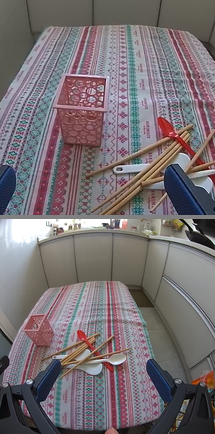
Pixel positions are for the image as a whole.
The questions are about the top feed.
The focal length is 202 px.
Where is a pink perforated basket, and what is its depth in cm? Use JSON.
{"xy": [83, 119], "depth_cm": 29.6}
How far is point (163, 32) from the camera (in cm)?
66.8
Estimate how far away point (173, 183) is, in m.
0.098
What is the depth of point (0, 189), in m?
0.090
